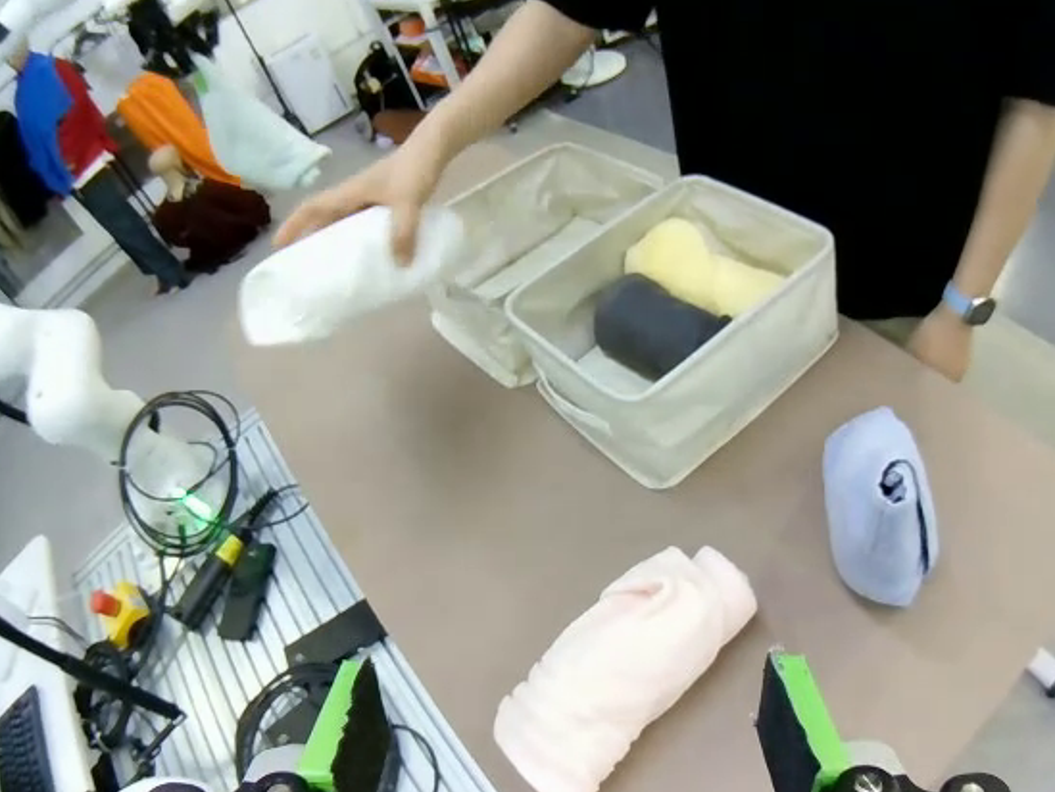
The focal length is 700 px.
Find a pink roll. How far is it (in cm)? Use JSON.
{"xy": [629, 662], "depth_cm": 50.5}
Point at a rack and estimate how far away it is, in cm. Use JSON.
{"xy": [410, 33], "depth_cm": 299.3}
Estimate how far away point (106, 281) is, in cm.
364.0
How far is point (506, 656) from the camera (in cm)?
62.0
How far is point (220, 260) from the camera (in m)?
3.149
